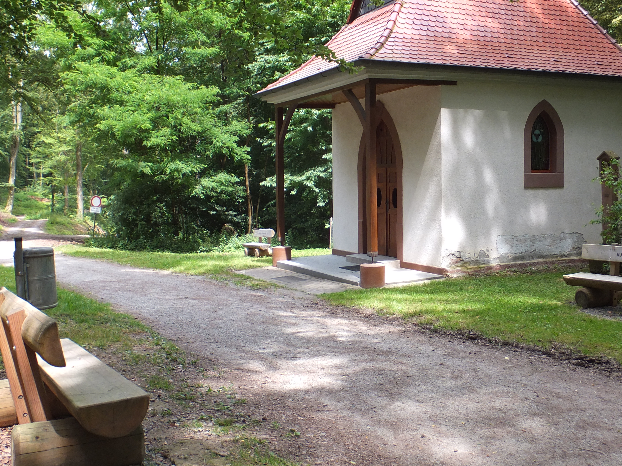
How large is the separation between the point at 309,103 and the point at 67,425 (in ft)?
38.6

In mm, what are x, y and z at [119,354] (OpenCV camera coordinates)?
(-1906, 1211, 5955)

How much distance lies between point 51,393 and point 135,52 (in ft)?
72.0

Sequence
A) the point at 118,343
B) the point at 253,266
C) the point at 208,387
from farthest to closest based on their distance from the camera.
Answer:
the point at 253,266 → the point at 118,343 → the point at 208,387

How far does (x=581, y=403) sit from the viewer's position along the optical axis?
15.5 feet

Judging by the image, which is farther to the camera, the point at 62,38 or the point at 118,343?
the point at 62,38

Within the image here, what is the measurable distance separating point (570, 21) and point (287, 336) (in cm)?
1065

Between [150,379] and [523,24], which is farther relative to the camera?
[523,24]

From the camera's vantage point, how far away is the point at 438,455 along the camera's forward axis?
3.82 m

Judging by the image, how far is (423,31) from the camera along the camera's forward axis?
11.5 metres

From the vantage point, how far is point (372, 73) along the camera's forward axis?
34.0ft

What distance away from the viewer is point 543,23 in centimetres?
1294

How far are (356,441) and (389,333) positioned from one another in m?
3.38

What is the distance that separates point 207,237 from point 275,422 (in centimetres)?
2066

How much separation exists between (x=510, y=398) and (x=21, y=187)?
6098 centimetres

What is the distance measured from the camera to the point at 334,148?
15.0 m

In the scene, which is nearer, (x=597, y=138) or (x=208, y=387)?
(x=208, y=387)

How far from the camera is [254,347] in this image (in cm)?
659

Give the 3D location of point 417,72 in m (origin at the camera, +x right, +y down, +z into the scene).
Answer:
(1.92, -2.90, 10.62)

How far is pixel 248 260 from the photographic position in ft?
50.7

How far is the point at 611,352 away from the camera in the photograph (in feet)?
19.4

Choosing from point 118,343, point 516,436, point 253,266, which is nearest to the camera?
point 516,436

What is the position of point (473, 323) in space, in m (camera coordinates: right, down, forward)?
(2.02, 1.13, 7.39)
